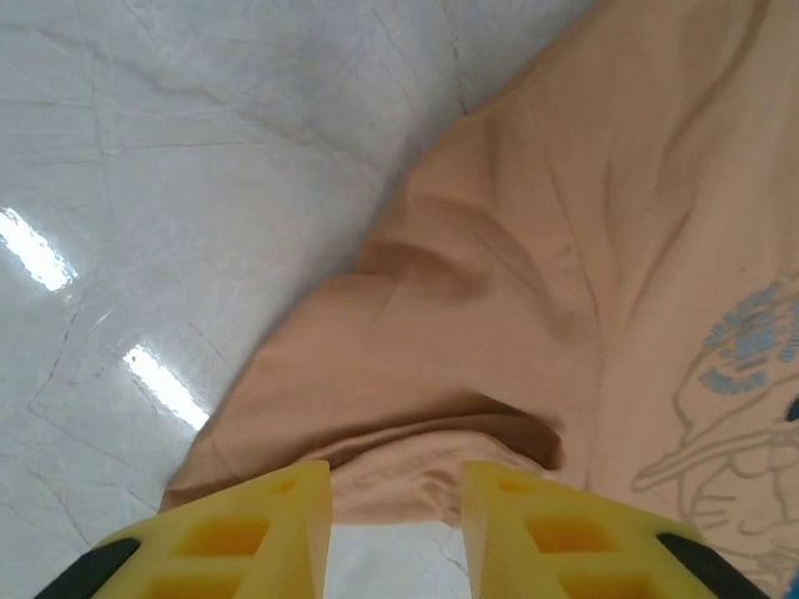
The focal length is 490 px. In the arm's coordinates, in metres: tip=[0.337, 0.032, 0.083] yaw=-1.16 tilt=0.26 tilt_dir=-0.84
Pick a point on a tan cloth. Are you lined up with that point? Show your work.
Tan cloth: at (572, 292)
Where the gripper would land: (346, 348)
Gap right in the picture ~ 0.075 m
Gap up in the picture ~ 0.010 m
Picture right, in the arm's axes = (cos(yaw), sin(yaw)) = (cos(-1.16), sin(-1.16)) = (0.399, -0.917)
Picture up, in the arm's axes = (-sin(yaw), cos(yaw)) = (0.917, 0.399)
Move = gap right * picture right + gap up * picture up = 0.075 * (0.399, -0.917) + 0.010 * (0.917, 0.399) = (0.039, -0.065) m
Goal = tip + move = (0.337, 0.032) + (0.039, -0.065) = (0.376, -0.033) m
Distance to move = sqrt(0.039**2 + (-0.065)**2) = 0.076 m
Lined up (within 0.02 m)? 0.076 >= 0.02, so no
